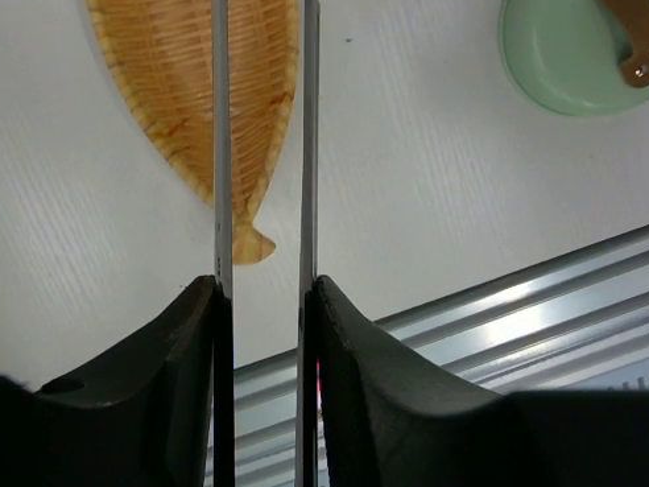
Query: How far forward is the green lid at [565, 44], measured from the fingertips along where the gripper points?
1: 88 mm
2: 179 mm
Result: 2: 179 mm
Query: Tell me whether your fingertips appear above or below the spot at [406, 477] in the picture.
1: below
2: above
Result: 2: above
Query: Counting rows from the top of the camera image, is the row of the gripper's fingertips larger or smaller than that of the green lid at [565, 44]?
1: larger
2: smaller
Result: 1: larger
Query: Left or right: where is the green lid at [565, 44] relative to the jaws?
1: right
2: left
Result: 1: right
